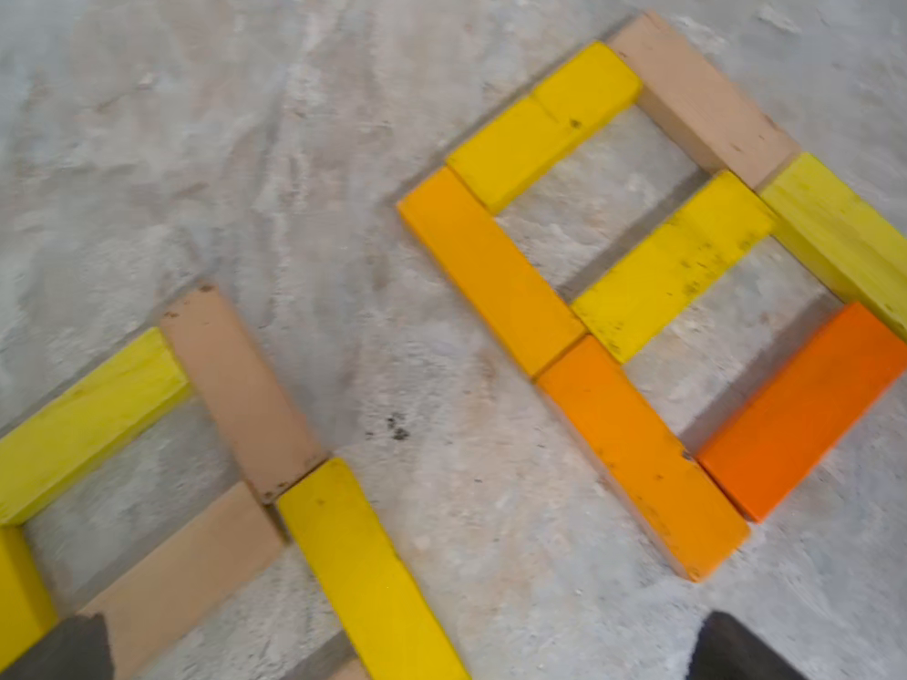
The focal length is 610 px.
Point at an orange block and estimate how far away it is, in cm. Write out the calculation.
Position in the image: (766, 448)
Endpoints: (724, 490), (888, 329)
Size in pixels = √((888 - 724)² + (490 - 329)²) = 230 px
True size ≈ 8.9 cm
Distance = focal length × true size / size in pixels = 610 × 8.9 / 230 = 23.6 cm
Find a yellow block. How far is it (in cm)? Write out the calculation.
Position in the image: (419, 676)
Endpoints: (339, 617), (411, 576)
Size in pixels = √((411 - 339)² + (617 - 576)²) = 83 px
True size ≈ 2.9 cm
Distance = focal length × true size / size in pixels = 610 × 2.9 / 83 = 21.3 cm
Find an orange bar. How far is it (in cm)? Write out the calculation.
Position in the image: (505, 289)
Endpoints: (419, 184), (559, 354)
Size in pixels = √((559 - 419)² + (354 - 184)²) = 220 px
True size ≈ 8.8 cm
Distance = focal length × true size / size in pixels = 610 × 8.8 / 220 = 24.4 cm
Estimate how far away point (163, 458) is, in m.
0.25
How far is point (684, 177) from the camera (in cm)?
27.3
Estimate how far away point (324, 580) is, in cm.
22.3
